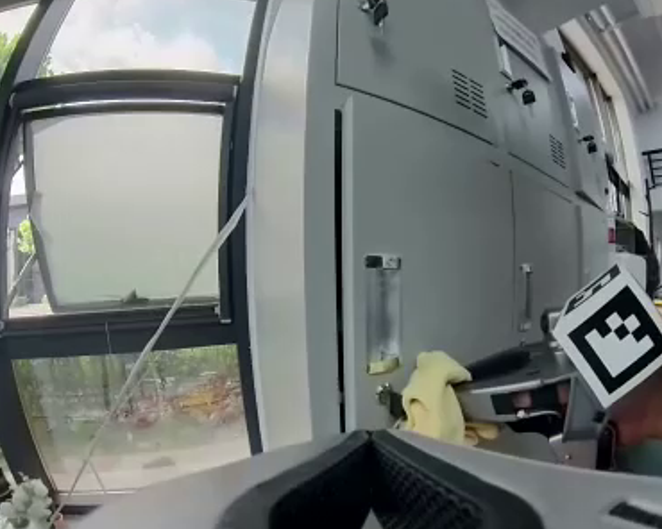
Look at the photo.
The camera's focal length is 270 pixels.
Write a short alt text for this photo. Grey metal cabinets beside an open window
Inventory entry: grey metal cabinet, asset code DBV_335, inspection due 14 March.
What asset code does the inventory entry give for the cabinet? DBV_335
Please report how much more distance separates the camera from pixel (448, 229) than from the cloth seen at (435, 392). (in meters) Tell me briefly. The front-to-back separation from the cloth seen at (435, 392) back to pixel (448, 229) is 0.10 m.
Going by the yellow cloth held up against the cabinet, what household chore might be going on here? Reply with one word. Cleaning
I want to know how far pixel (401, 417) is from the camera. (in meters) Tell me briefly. Pixel (401, 417) sits 0.22 m from the camera.
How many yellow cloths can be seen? One yellow cloth
